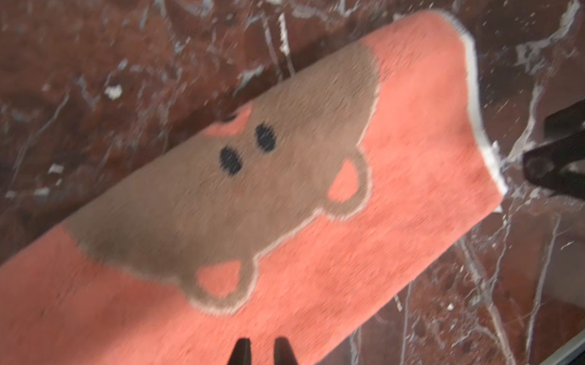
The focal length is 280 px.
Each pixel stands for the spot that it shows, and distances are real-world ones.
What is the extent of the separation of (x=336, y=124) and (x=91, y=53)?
4.67 inches

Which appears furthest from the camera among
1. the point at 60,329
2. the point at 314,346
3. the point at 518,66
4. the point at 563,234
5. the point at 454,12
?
the point at 563,234

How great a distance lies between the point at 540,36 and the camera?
0.797ft

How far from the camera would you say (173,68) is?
13.5 centimetres

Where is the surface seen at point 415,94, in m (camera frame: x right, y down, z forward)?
(0.063, -0.043, 0.157)

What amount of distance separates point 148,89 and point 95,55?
0.084ft

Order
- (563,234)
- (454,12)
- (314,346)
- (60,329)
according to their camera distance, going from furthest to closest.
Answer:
(563,234), (454,12), (314,346), (60,329)

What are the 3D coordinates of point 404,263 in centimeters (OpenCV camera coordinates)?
(6.6, 4.6, 17.3)

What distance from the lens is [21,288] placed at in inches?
3.66

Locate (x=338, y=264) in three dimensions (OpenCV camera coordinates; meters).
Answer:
(0.025, 0.043, 0.156)

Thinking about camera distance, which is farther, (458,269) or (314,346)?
(458,269)

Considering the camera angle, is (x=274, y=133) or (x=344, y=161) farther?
(x=344, y=161)

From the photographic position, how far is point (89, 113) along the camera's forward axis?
0.120 metres

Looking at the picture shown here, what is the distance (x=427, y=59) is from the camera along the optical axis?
153 millimetres

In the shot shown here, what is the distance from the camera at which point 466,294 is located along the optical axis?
22.2 centimetres

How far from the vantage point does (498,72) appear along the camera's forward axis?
0.743 ft

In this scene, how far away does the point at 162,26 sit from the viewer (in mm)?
132

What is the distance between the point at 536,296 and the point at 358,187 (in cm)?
21.3

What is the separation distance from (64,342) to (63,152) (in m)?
0.076

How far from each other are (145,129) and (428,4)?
192mm

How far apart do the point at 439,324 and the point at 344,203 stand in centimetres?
13.0

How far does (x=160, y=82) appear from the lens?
133mm

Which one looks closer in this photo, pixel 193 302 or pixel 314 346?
pixel 193 302
